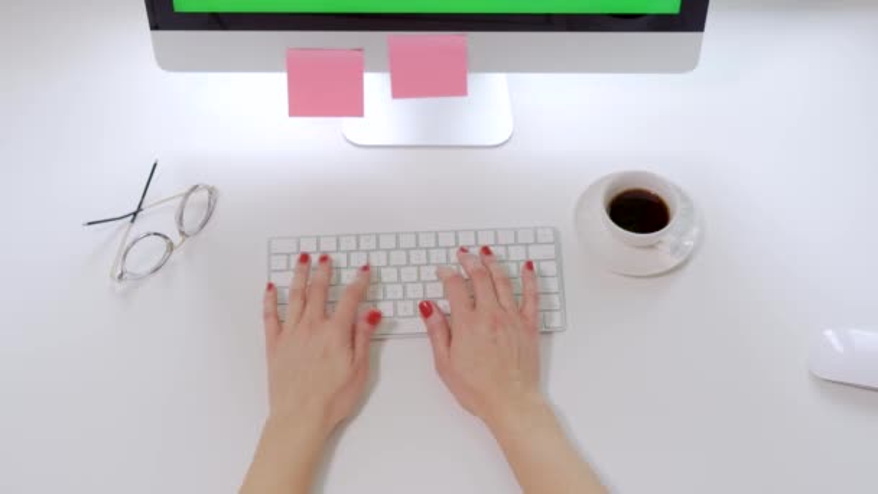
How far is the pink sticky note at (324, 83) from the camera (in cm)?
65.8
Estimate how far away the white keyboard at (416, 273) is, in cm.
69.7
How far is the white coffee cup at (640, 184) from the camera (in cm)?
65.8
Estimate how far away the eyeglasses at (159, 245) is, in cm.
71.8
